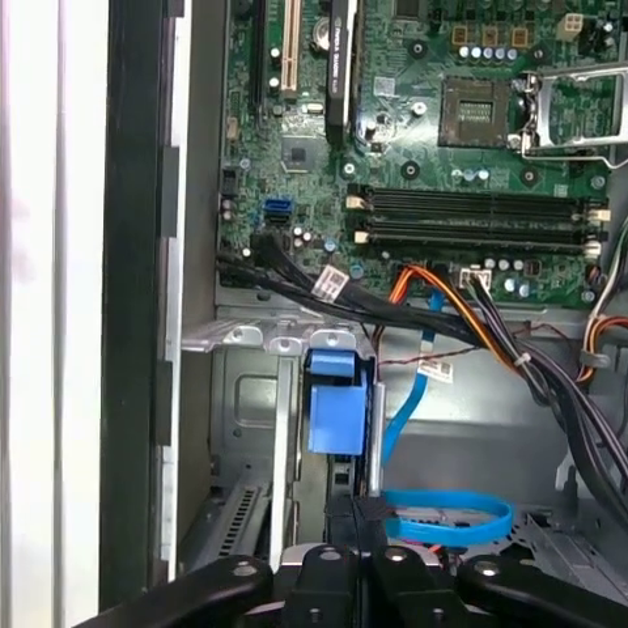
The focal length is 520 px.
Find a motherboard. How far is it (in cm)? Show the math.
Location: (380, 114)
Edge pixels: (224, 134), (600, 154)
Span in the image = sqrt((600 - 224)**2 + (154 - 134)**2) = 377 px
Physical span ~ 23.5 cm
Depth = focal length * physical span / span in the image = 520 * 23.5 / 377 = 32.4 cm
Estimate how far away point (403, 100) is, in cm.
32.8
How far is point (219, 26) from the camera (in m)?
0.313
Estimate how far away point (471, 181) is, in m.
0.330
